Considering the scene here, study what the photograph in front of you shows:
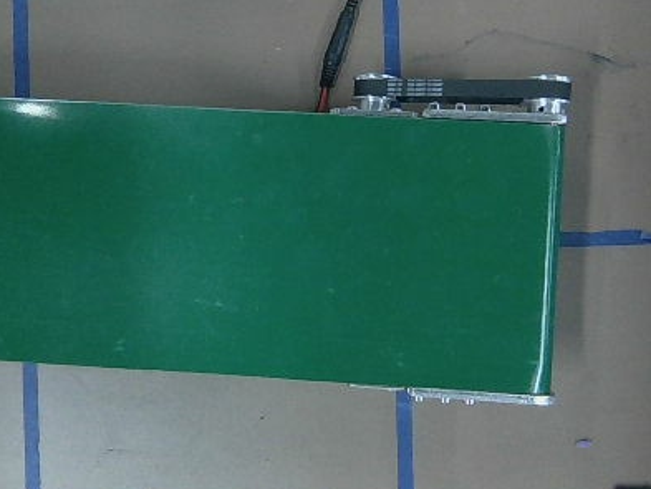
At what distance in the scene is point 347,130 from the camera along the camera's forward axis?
43.0 cm

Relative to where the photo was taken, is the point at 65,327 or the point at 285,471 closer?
the point at 65,327

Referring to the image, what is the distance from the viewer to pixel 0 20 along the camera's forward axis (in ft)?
1.642

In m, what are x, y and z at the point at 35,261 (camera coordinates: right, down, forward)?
(-0.166, 0.009, 0.439)

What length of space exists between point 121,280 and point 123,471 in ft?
0.490

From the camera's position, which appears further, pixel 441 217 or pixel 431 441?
pixel 431 441

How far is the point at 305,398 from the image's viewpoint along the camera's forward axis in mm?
506

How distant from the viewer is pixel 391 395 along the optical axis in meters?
0.504

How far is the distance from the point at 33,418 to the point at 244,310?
182 millimetres

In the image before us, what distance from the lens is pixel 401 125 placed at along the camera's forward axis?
42.8 cm

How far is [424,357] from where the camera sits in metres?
0.434

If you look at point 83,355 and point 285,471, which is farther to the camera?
point 285,471

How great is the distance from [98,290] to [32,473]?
6.26 inches

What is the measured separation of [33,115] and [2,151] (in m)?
0.028

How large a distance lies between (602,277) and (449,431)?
0.461 ft

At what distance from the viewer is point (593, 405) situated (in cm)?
50.1

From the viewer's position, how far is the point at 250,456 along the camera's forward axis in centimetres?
50.9

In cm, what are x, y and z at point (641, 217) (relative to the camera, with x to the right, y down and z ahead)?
(20.4, -1.7, 49.5)

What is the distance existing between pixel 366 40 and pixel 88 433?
31.7 cm

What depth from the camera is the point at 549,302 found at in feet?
1.415

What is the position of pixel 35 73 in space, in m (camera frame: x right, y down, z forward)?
(-0.192, -0.113, 0.501)
